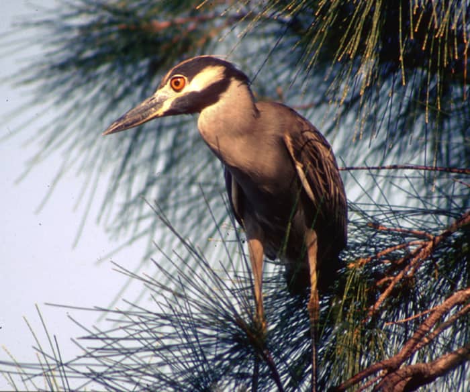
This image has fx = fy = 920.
In camera coordinates, the bird has a depth of 0.962m.
In the real scene, the bird near <262, 176> and the spot at pixel <165, 23> are separated by 0.266m, point to point.
Along the camera's viewing axis, the spot at pixel <211, 172> is 1.160m out.
From the lens, the spot at pixel <165, 23> is about 1.112m away.
